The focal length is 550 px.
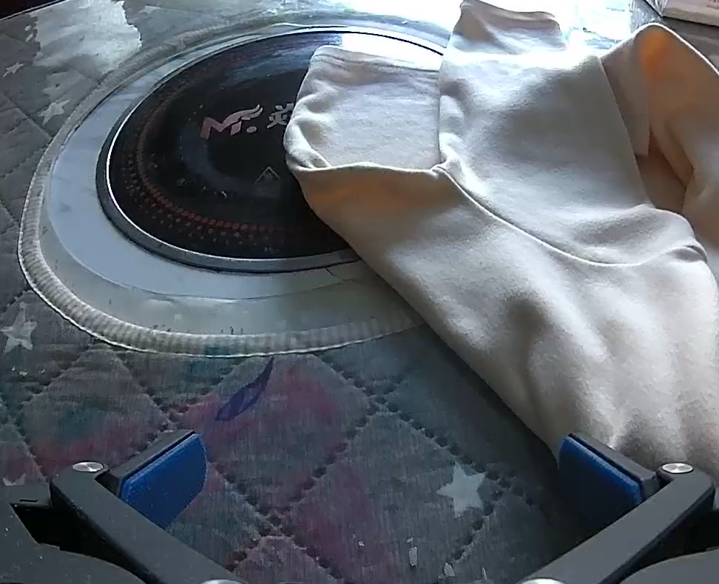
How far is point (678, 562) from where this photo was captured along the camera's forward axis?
0.058m

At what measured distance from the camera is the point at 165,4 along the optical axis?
0.436 metres

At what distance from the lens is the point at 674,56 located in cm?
22.3

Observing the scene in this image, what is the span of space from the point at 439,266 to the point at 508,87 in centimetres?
13.1

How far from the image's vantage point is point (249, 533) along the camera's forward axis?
15.7 centimetres

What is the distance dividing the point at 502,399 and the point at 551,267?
5.3cm

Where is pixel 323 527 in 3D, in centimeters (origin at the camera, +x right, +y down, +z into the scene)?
(-1.1, 7.2, 15.7)

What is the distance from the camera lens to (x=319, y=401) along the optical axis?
0.606 feet

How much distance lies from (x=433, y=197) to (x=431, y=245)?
2.4 cm

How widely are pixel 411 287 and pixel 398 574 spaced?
101 millimetres

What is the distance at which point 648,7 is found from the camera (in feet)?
1.336

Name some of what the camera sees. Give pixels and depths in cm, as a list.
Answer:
- cream sweatshirt [565, 227]: 21.1 cm
- black round hob [203, 168]: 27.7 cm

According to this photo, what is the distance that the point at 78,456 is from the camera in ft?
0.570

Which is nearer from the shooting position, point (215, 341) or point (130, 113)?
point (215, 341)

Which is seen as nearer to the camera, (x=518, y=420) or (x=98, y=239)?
(x=518, y=420)

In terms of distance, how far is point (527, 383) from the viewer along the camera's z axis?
0.170 m

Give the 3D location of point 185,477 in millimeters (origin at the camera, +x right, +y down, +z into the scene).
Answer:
(-42, 44, 122)

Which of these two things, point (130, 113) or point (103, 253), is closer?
point (103, 253)
